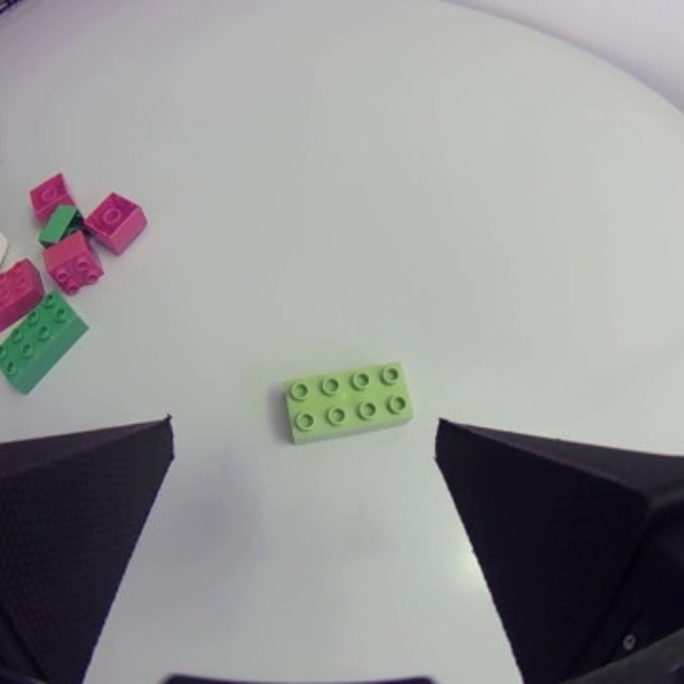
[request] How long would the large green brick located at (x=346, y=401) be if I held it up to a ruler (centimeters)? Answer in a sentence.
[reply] My estimate is 6.2 cm.
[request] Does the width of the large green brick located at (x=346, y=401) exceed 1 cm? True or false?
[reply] True.
